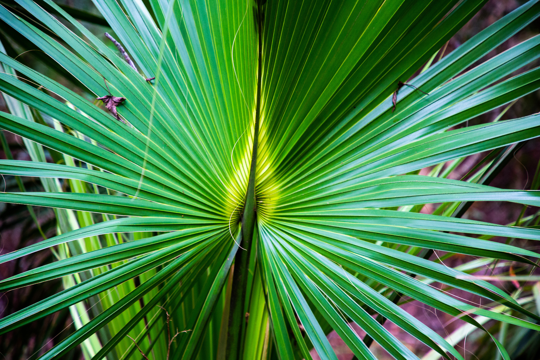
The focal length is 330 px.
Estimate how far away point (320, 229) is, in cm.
46.7
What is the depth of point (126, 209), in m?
0.440
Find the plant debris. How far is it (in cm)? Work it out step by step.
Position in the image: (125, 54)
Edges: (106, 32), (149, 81)
Span in pixels = √((149 − 106)² + (81 − 32)²) = 65 px
Real span ≈ 9.4 cm
Depth = focal length × real span / span in pixels = 330 × 9.4 / 65 = 47.7 cm
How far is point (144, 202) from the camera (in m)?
0.448
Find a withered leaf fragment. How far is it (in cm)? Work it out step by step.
Position in the image: (397, 90)
Edges: (392, 99), (414, 85)
Span in pixels = √((414 − 392)² + (99 − 85)²) = 26 px
Real span ≈ 3.4 cm
Depth = focal length × real span / span in pixels = 330 × 3.4 / 26 = 43.2 cm
